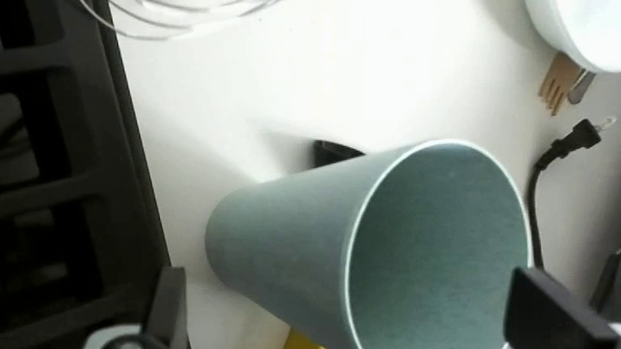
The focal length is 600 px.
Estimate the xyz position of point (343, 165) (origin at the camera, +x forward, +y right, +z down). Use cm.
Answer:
(22.2, 1.2, -0.3)

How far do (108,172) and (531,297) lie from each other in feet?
0.519

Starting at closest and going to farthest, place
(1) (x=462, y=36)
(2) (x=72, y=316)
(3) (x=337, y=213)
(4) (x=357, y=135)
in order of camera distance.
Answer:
1. (3) (x=337, y=213)
2. (2) (x=72, y=316)
3. (4) (x=357, y=135)
4. (1) (x=462, y=36)

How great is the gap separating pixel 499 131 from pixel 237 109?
198 mm

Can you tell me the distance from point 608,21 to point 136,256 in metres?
0.359

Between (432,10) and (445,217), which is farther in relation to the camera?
(432,10)

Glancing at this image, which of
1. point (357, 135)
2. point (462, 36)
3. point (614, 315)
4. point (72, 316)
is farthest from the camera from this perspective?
point (614, 315)

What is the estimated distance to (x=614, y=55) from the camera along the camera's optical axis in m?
0.435

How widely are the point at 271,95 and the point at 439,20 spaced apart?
130mm

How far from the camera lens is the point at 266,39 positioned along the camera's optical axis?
31.3 centimetres

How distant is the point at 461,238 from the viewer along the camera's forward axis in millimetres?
240

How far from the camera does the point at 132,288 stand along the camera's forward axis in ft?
0.774

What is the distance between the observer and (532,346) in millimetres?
151

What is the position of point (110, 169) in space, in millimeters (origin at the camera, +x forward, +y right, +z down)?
(231, -80, -2)

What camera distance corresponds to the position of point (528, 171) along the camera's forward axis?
0.438 m

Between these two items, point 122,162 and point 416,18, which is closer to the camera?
point 122,162

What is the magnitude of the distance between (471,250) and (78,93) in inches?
6.41

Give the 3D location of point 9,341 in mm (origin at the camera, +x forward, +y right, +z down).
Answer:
(205, -111, 62)

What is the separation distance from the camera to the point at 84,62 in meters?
0.225

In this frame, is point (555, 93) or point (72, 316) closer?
point (72, 316)

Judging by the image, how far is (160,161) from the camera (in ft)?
0.918

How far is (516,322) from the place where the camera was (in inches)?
6.29

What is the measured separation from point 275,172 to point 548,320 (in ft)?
0.627
